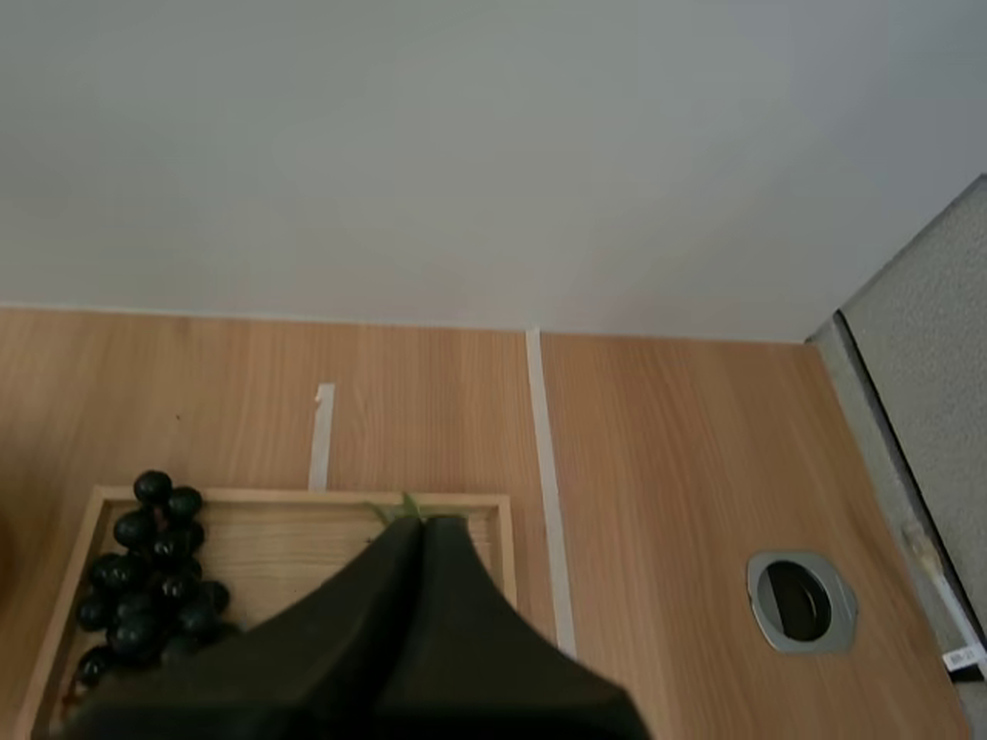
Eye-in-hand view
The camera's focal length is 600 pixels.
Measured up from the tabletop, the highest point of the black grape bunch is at 6.6 centimeters.
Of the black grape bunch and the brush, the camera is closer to the black grape bunch.
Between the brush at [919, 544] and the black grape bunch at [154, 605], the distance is 51.9 centimeters.
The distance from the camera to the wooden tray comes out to 37.9 centimeters.
